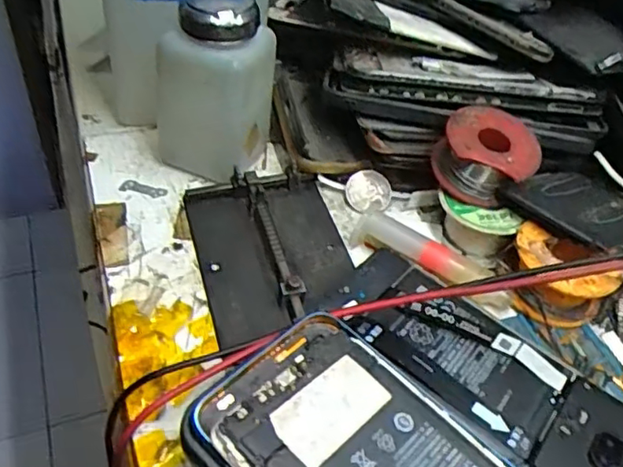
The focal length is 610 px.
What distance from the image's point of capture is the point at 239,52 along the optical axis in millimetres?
320

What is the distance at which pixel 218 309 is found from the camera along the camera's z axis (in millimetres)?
306

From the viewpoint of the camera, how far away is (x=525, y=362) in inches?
11.14

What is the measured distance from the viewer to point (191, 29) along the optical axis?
0.325m

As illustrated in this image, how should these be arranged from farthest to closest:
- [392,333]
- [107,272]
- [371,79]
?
[371,79]
[107,272]
[392,333]

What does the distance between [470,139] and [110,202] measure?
0.206m

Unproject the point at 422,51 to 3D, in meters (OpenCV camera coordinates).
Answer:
(0.070, -0.116, 0.391)

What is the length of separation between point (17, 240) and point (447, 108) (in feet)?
5.000

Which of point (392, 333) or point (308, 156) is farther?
point (308, 156)

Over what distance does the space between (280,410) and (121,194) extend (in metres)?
0.195

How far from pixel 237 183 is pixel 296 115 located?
0.058 metres

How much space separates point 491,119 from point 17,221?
157.3 cm

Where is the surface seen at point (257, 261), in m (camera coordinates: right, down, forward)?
(-0.029, 0.015, 0.326)

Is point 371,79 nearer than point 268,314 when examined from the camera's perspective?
No

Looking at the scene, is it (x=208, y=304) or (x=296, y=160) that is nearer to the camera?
(x=208, y=304)

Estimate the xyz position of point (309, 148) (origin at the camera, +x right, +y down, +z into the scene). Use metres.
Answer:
(-0.001, -0.050, 0.361)

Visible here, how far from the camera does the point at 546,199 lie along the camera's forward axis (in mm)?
330

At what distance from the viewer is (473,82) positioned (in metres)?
0.354

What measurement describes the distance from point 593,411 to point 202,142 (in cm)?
24.6

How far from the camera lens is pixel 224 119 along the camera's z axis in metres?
0.344

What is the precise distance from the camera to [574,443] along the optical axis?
0.256m

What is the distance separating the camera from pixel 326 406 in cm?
22.1

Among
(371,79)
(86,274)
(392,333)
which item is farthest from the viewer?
(86,274)
